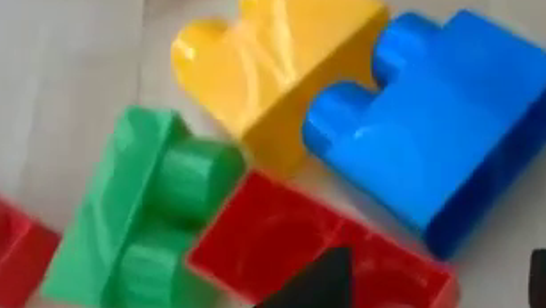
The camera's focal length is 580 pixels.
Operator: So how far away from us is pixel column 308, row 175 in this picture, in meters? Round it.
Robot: 0.20 meters
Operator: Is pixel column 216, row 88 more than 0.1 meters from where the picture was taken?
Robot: Yes
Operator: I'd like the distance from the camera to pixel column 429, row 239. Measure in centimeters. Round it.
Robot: 15 centimeters
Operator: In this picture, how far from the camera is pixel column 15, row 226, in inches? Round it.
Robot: 8 inches
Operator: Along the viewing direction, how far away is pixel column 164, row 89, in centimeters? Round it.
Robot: 24 centimeters
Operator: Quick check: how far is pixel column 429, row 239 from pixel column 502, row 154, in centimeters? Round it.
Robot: 3 centimeters
